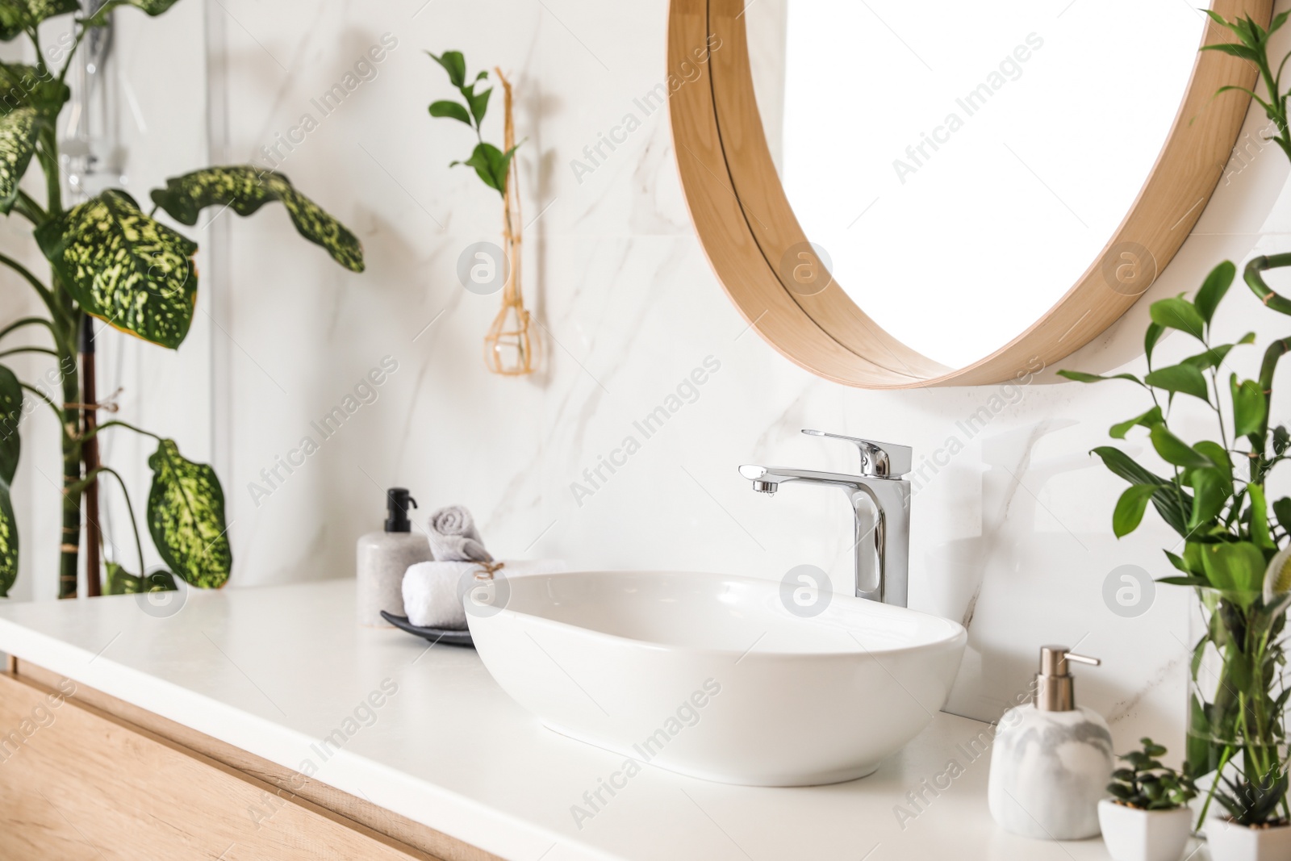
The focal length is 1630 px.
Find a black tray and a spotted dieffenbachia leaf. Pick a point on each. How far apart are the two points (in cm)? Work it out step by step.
Black tray: at (430, 632), depth ~ 188.7 cm
Spotted dieffenbachia leaf: at (253, 198), depth ~ 231.5 cm
Gap across the image ~ 64.1 cm
Depth gap = 231.5 - 188.7 = 42.8 cm
Distance = sqrt(gap across the image**2 + depth gap**2) = sqrt(64.1**2 + 42.8**2) = 77.1 cm
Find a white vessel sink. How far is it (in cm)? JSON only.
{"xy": [718, 673], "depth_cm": 142.1}
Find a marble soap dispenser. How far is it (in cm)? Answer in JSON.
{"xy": [1051, 759], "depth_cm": 136.4}
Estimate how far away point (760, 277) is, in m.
1.856
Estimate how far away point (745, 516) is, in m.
1.919
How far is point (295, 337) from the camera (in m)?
2.574
